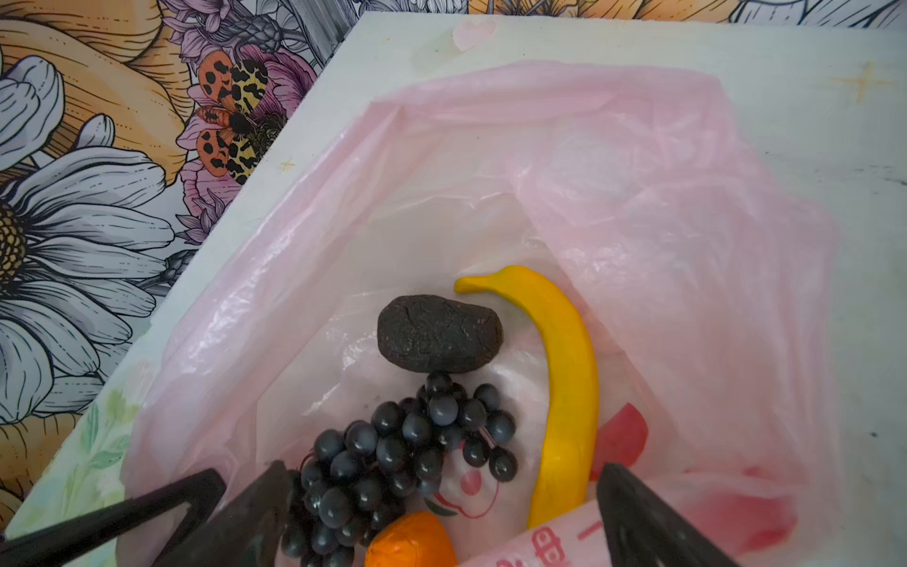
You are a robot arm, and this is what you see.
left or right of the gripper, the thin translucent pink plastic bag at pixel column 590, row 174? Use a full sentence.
For alignment with the thin translucent pink plastic bag at pixel column 590, row 174, the direction of travel is right.
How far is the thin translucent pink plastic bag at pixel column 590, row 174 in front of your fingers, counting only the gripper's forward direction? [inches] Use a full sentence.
Projected onto the approach axis, the distance from the fingertips to the thin translucent pink plastic bag at pixel column 590, row 174 comes to 4 in.
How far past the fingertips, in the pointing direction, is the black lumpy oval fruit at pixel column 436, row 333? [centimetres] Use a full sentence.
Depth-wise, along the approach, the black lumpy oval fruit at pixel column 436, row 333 lies in front of the fingers by 11 cm.
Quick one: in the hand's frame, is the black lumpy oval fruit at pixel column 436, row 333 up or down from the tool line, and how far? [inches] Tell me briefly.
It's 1 in down in the gripper's frame.
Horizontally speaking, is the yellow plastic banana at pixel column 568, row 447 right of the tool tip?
yes
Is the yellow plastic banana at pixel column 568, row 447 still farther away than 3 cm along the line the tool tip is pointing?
yes
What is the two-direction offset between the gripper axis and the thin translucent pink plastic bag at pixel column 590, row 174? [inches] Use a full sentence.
Move the gripper 3 in to the right and 3 in up.
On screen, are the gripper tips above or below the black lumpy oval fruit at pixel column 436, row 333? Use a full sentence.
In the picture, the gripper tips are below the black lumpy oval fruit at pixel column 436, row 333.
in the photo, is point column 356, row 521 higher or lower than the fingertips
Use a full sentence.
In the photo, point column 356, row 521 appears lower than the fingertips.
